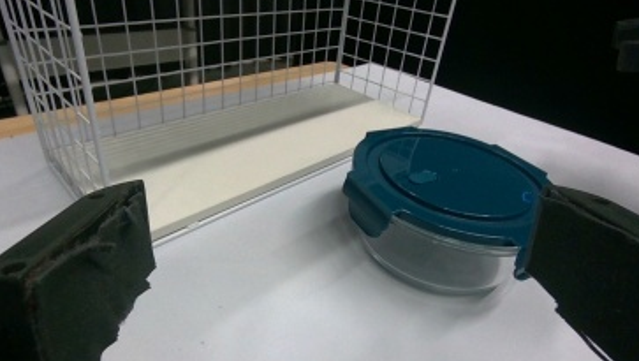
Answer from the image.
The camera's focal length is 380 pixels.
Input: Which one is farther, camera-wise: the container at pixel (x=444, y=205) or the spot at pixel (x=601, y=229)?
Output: The container at pixel (x=444, y=205)
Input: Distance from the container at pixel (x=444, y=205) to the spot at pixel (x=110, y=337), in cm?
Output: 21.2 cm
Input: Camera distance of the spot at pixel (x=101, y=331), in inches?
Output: 2.6 in
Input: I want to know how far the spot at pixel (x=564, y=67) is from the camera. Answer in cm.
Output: 69.3 cm
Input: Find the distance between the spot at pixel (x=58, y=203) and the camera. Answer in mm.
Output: 300 mm
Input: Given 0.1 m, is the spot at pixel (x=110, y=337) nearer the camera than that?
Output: Yes
